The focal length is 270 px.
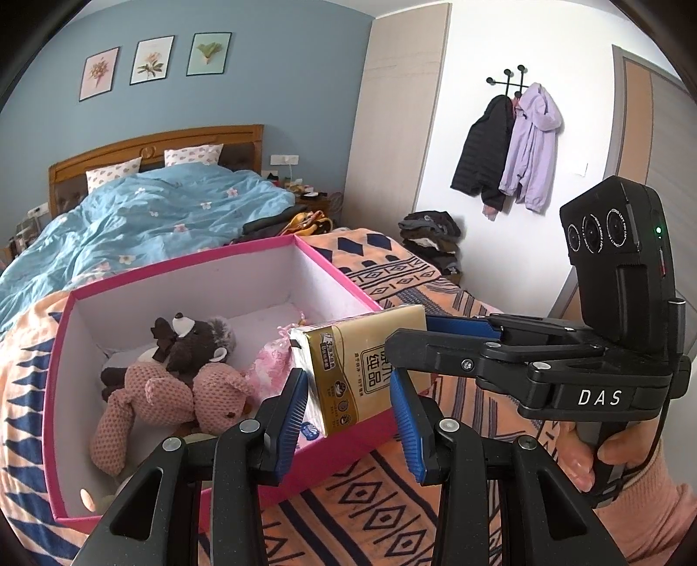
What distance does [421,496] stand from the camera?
194 millimetres

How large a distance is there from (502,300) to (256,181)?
65.01 inches

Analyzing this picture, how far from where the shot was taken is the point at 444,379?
313mm

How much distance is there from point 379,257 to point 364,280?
0.357 ft

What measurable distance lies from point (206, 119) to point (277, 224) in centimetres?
150.7

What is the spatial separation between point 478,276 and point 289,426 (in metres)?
1.667

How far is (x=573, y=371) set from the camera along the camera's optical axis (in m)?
0.065

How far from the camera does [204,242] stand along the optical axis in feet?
2.347

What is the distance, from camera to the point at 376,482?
0.665 ft

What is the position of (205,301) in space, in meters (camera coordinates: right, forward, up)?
(-0.176, 0.291, 0.007)

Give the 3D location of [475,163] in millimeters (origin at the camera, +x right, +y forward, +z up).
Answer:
(694, 1232, 805)

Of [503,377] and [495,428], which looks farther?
[495,428]

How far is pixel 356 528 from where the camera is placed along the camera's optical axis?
165 mm

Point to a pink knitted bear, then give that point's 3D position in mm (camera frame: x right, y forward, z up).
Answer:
(174, 392), at (-130, 161, -63)

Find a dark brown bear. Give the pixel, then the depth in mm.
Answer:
[192,344], 224 mm

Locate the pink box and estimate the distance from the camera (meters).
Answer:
(196,261), 0.260 meters

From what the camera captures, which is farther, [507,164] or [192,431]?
[507,164]

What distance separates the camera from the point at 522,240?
4.016 feet

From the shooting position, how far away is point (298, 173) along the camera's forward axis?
2052 millimetres

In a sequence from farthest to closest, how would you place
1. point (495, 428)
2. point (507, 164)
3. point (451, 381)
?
point (507, 164), point (451, 381), point (495, 428)
